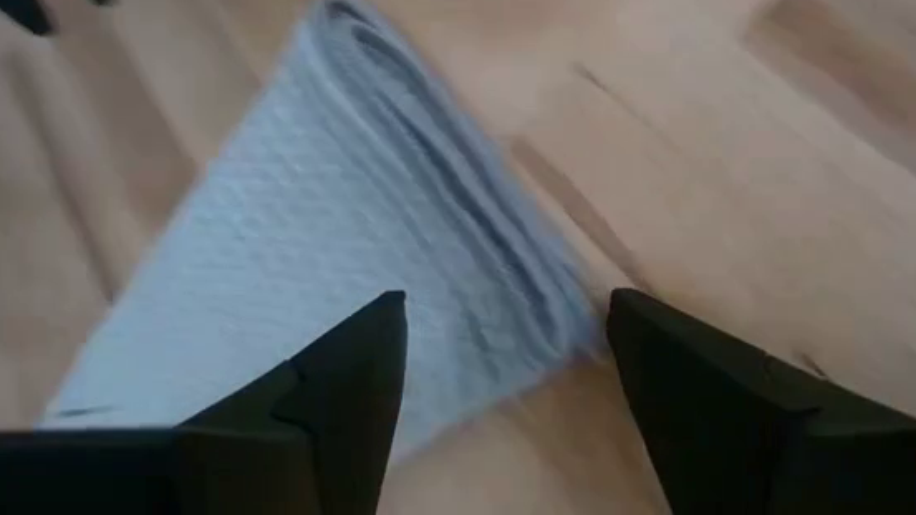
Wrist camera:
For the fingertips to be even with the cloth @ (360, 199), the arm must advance 3.4 cm.
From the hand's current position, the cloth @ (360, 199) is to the left.
